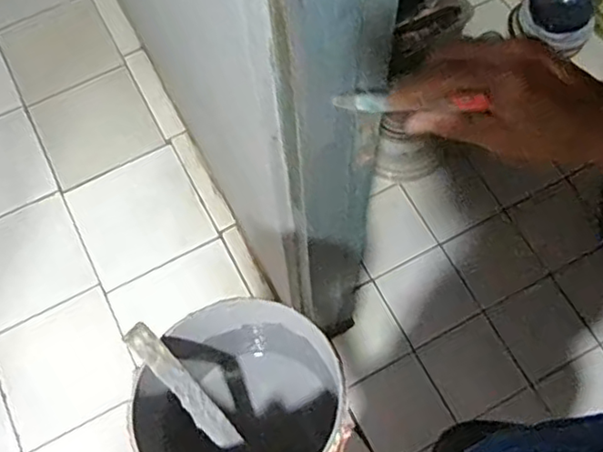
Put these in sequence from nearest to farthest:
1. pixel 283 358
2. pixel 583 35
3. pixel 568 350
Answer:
1. pixel 283 358
2. pixel 568 350
3. pixel 583 35

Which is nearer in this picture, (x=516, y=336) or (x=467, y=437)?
(x=467, y=437)

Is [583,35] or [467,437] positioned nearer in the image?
[467,437]

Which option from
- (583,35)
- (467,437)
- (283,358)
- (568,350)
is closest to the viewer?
(283,358)

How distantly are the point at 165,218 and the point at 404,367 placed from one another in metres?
0.724

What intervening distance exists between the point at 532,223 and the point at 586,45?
1.901 ft

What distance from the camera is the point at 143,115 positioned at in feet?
5.758

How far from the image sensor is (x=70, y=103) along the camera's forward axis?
178.5cm

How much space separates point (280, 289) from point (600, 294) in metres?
0.777

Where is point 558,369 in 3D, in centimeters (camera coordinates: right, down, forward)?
(60.7, 33.9, 143.7)

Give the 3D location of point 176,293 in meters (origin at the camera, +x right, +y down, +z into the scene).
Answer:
(-0.308, 0.168, 1.546)

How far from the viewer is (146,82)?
179.5cm

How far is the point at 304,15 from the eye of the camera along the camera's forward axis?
1.538ft

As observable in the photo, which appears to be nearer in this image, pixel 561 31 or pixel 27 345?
pixel 27 345

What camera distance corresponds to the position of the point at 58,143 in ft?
5.735

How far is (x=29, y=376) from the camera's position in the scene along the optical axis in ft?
4.865

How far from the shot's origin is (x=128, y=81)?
1.792 meters

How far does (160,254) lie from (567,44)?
123.8cm

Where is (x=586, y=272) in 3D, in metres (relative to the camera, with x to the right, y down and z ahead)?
(0.699, 0.114, 1.498)

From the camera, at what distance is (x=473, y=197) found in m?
1.594

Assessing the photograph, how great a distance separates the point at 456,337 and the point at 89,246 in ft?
3.154

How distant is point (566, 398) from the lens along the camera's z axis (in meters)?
1.410

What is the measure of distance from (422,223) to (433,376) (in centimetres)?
38.0
